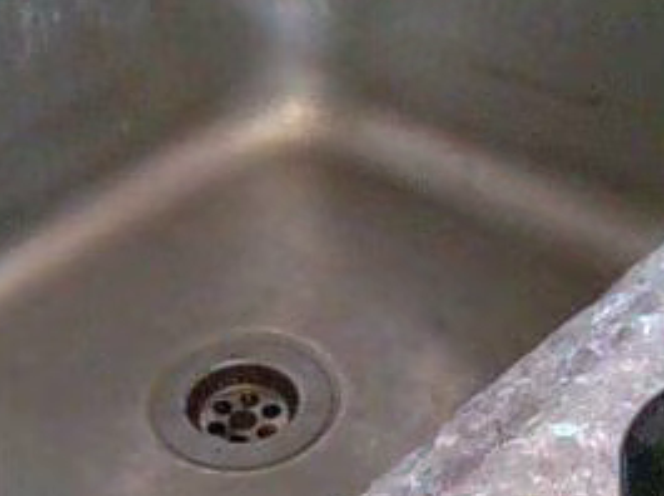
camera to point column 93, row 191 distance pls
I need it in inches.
20.5 inches.
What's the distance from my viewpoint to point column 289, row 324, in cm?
48.3 centimetres.
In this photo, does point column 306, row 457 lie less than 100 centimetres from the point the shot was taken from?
Yes.
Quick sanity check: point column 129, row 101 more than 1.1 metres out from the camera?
No.
